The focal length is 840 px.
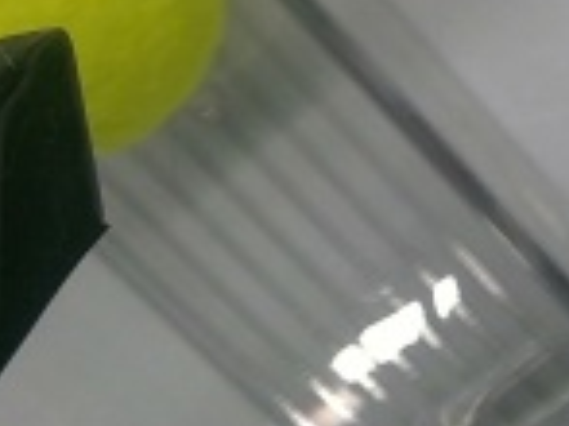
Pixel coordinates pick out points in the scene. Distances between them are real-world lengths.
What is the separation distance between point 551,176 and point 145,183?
0.309 ft

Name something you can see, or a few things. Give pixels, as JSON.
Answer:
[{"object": "clear plastic bin", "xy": [427, 327]}]

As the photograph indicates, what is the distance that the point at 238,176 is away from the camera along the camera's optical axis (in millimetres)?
201

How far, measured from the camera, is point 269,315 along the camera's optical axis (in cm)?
21.2

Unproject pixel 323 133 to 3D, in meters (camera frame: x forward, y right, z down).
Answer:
(0.193, 0.009, -0.018)

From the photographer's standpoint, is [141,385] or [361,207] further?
[141,385]

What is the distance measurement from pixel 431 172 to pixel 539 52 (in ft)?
0.122

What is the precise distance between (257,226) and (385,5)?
0.060 m

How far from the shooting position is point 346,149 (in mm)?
193

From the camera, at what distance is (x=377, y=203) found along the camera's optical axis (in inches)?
7.75

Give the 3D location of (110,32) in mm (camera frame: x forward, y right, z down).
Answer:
(136, -26, -28)

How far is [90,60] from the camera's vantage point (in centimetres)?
13.8

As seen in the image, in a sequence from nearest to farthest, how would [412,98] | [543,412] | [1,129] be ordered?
[1,129], [412,98], [543,412]

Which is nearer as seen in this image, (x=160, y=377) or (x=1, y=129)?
(x=1, y=129)

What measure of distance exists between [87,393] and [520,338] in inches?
4.26

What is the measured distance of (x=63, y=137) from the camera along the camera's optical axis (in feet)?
0.294

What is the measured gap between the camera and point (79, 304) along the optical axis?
0.723 feet

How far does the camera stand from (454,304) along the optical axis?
202 millimetres
